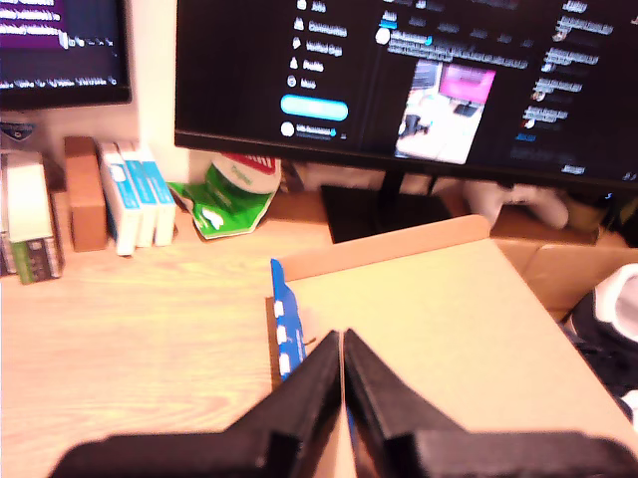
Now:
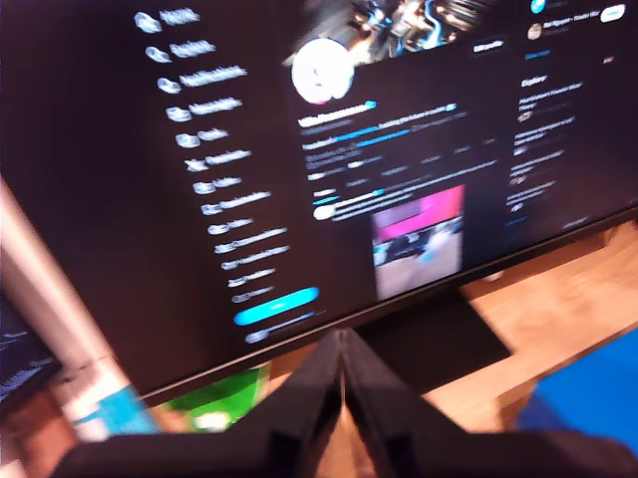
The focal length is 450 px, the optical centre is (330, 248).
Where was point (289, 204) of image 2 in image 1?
[360, 11]
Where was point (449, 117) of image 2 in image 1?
[502, 3]
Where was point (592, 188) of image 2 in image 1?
[594, 142]
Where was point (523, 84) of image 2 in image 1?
[564, 7]
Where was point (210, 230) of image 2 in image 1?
[298, 3]
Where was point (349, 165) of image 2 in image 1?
[416, 3]
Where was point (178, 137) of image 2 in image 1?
out of view
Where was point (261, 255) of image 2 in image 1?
[322, 48]
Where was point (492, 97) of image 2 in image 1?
[541, 3]
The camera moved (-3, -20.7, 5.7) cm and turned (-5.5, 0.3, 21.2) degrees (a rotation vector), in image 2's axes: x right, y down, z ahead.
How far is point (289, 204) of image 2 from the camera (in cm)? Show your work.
Same point in image 1: (360, 11)
Lens distortion: small
Without the rotation = (360, 11) rotated by (5.5, -0.3, -21.2) degrees = (258, -40)
Shift in y = -40 − 204 = -244 px
Pixels from centre = -40 − 248 = -288 px
Depth = (focal length × move down − pixels from centre × move ahead) ÷ shift = (450 × (-20.7) − (-288) × 5.7) ÷ (-244) = (-9315 − (-1641.6)) ÷ (-244) = -7673.4 ÷ (-244) = 31.4 cm
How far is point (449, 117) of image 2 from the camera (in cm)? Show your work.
Same point in image 1: (502, 3)
Lens distortion: small
Without the rotation = (502, 3) rotated by (5.5, -0.3, -21.2) degrees = (396, -105)
Shift in y = -105 − 117 = -222 px
Pixels from centre = -105 − 248 = -353 px
Depth = (focal length × move down − pixels from centre × move ahead) ÷ shift = (450 × (-20.7) − (-353) × 5.7) ÷ (-222) = (-9315 − (-2012.1)) ÷ (-222) = -7302.9 ÷ (-222) = 32.9 cm
